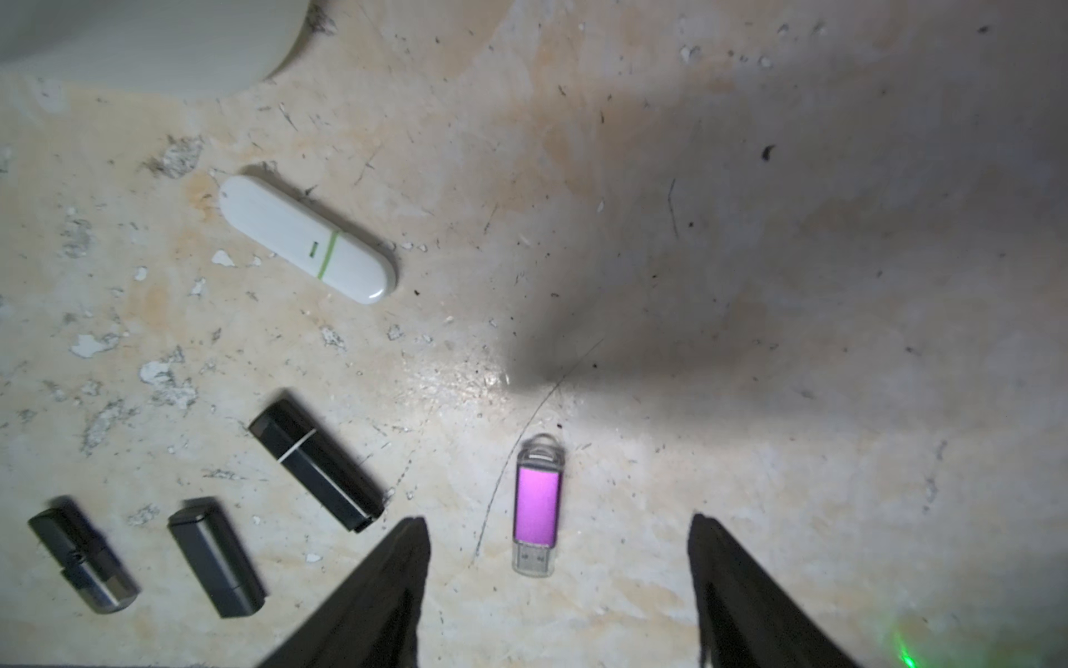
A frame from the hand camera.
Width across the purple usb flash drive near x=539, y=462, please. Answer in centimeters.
Around 1.6 centimeters
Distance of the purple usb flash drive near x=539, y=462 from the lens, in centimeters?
Around 13.4 centimeters
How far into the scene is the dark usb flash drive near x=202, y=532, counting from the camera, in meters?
Around 0.158 meters
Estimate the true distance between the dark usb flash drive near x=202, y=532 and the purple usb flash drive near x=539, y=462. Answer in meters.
Around 0.149 meters
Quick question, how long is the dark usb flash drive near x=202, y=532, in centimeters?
Around 5.4 centimeters
